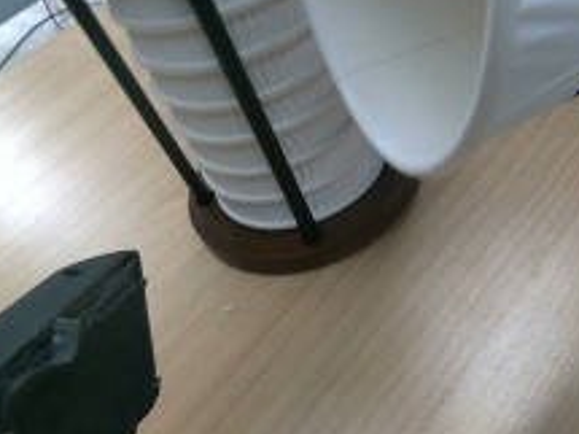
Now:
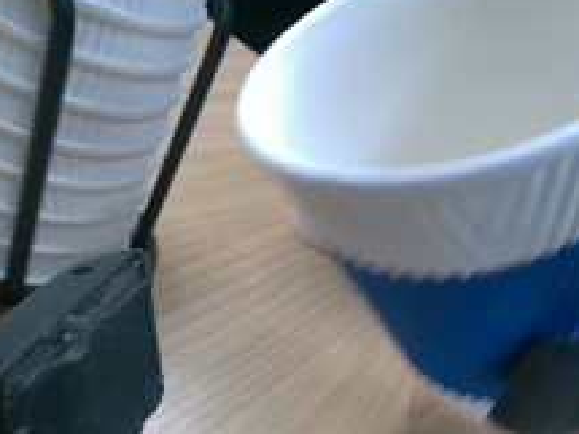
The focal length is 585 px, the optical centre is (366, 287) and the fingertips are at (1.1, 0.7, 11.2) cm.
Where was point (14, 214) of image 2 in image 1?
[270, 171]
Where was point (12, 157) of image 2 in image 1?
[242, 127]
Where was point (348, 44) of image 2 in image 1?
out of view
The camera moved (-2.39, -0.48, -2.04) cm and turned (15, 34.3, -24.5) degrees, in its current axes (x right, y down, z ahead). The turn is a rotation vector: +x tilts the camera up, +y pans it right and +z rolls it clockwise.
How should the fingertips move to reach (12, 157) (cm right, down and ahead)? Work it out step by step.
Match in image 1: (242, 127)
Lens distortion: small
With the camera's turn undone = (242, 127) rotated by (-15, -34.3, 24.5) degrees = (-125, 122)
Parallax in x = -125 - 12 = -137 px
Pixels from centre = -125 - 366 = -491 px
Depth = (focal length * move right - pixels from centre * move ahead) / parallax = (585 * (-2.39) - (-491) * (-2.04)) / (-137) = (-1398.15 - 1001.64) / (-137) = -2399.79 / (-137) = 17.5 cm
Right of the camera = (x - centre x) * depth / focal length = (12 - 366) * 17.5 / 585 = -10.6 cm
Down from the camera = (y - centre y) * depth / focal length = (157 - 287) * 17.5 / 585 = -3.9 cm
From the fingertips = (right, down, depth) - fingertips = (-10.6, -3.9, 17.5) - (1.1, 0.7, 11.2) = (-11.7, -4.6, 6.3) cm
Between the fingers? no
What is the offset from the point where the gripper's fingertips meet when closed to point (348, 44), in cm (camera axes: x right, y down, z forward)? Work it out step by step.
Match in image 1: out of view, so can't triangulate
Estimated depth: about 12.9 cm
Right of the camera = (x - centre x) * depth / focal length = (348 - 366) * 12.9 / 585 = -0.4 cm
Down from the camera = (y - centre y) * depth / focal length = (44 - 287) * 12.9 / 585 = -5.4 cm
From the fingertips = (right, down, depth) - fingertips = (-0.4, -5.4, 12.9) - (1.1, 0.7, 11.2) = (-1.5, -6.1, 1.7) cm
Between the fingers? no
